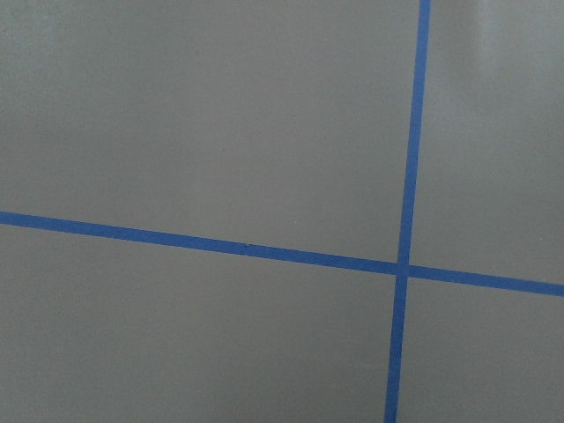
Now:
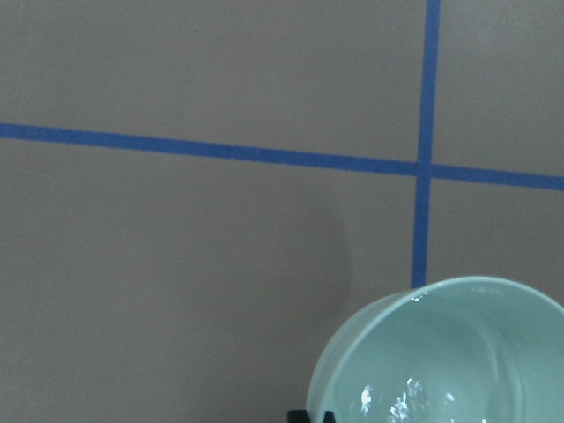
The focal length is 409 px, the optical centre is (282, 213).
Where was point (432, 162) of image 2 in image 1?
[409, 263]
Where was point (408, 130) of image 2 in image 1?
[390, 236]
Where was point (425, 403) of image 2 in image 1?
out of view
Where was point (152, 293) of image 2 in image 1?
[174, 365]
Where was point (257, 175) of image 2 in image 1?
[266, 269]
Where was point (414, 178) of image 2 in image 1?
[394, 276]
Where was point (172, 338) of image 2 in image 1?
[189, 405]
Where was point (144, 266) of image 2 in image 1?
[169, 342]
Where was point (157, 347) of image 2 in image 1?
[176, 412]
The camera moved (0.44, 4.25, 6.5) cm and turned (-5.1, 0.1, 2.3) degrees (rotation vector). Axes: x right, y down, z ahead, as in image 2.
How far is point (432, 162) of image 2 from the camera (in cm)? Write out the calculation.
Match in image 1: (409, 263)
Lens distortion: small
Corrected for the turn = (409, 263) rotated by (5.1, -0.1, -2.3) degrees = (409, 221)
Parallax in y = 221 - 162 = 59 px
Pixels from centre = 221 - 213 = 8 px
Depth = (focal length · move down - pixels from centre · move ahead) / parallax = (409 · 4.25 - 8 · 6.5) / 59 = (1738.25 - 52) / 59 = 1686.25 / 59 = 28.6 cm
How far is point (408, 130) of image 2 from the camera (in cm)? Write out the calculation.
Match in image 1: (390, 236)
Lens distortion: small
Corrected for the turn = (390, 236) rotated by (5.1, -0.1, -2.3) degrees = (389, 195)
Parallax in y = 195 - 130 = 65 px
Pixels from centre = 195 - 213 = -18 px
Depth = (focal length · move down - pixels from centre · move ahead) / parallax = (409 · 4.25 - (-18) · 6.5) / 65 = (1738.25 - (-117)) / 65 = 1855.25 / 65 = 28.5 cm
